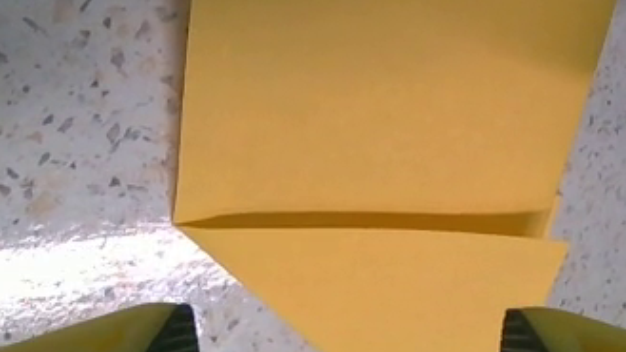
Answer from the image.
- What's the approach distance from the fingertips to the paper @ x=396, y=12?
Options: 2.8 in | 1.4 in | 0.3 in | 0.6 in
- 2.8 in
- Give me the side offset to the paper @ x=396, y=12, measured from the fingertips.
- right by 0.4 in
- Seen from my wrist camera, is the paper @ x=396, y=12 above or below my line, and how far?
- up by 0.6 in
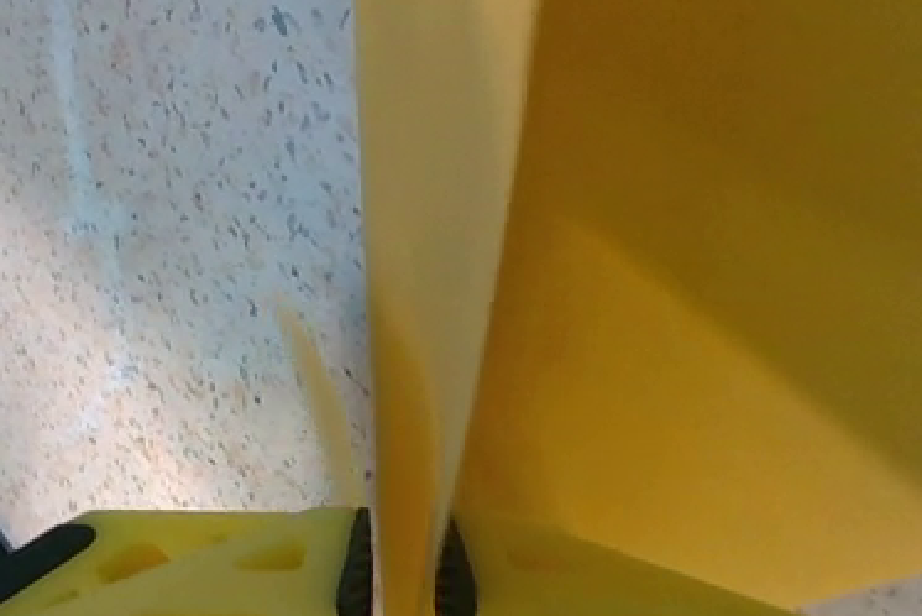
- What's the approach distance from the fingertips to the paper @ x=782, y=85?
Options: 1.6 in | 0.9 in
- 0.9 in
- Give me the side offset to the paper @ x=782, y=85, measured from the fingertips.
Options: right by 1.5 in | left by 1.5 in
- right by 1.5 in
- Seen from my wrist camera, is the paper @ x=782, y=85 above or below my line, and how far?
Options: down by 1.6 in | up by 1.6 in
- up by 1.6 in
